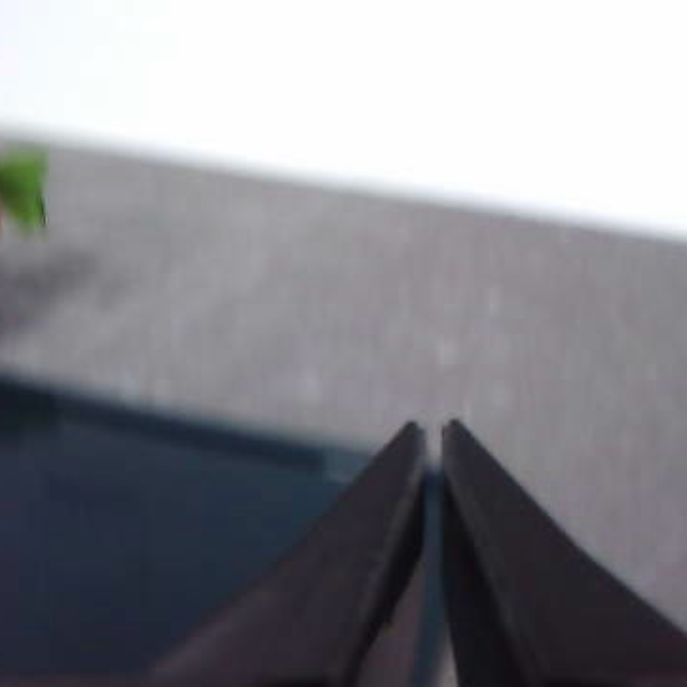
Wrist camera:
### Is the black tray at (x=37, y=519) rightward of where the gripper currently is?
nope

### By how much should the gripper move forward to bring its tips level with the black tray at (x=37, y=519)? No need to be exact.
17cm

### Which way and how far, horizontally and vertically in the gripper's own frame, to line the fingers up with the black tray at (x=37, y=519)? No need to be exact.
left: 16cm / down: 16cm

